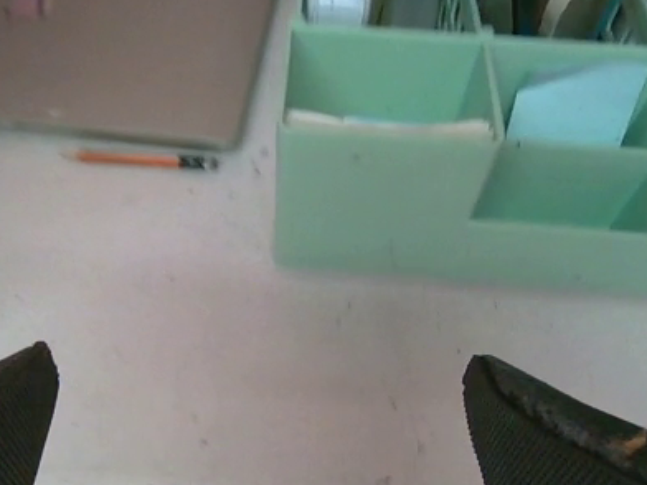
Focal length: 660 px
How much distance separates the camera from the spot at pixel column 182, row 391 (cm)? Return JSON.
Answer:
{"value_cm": 27.5}
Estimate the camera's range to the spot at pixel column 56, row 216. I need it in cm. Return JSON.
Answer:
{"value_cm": 32.8}
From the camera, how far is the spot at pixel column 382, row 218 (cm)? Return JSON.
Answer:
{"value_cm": 28.3}
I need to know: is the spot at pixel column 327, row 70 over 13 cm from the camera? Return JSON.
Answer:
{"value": true}
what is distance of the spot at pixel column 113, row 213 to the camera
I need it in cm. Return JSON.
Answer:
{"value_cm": 33.2}
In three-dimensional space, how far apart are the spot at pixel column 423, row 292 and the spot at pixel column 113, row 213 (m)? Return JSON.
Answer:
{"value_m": 0.162}
